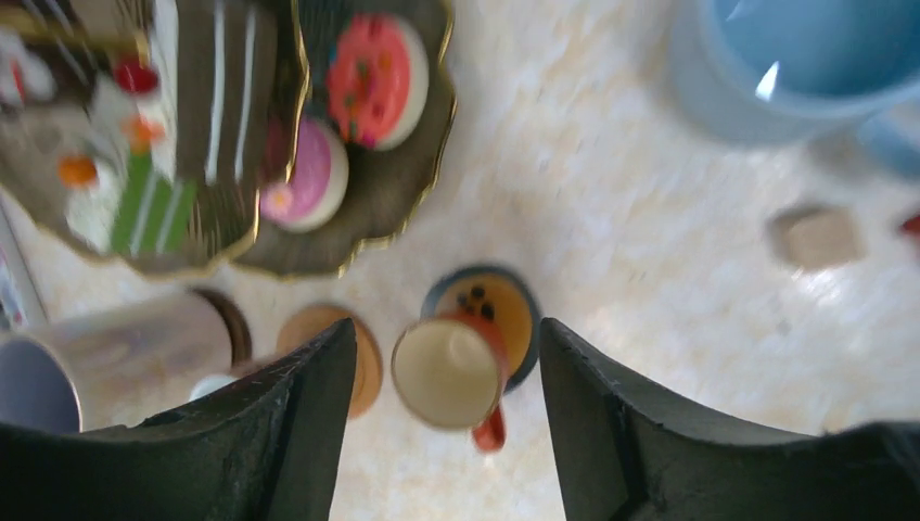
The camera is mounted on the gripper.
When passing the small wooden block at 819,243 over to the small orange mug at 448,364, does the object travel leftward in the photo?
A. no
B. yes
B. yes
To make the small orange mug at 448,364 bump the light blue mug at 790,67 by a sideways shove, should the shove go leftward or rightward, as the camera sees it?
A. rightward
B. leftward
A. rightward
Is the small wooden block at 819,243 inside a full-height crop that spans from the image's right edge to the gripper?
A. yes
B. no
A. yes
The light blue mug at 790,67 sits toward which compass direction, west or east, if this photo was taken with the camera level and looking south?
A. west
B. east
A. west
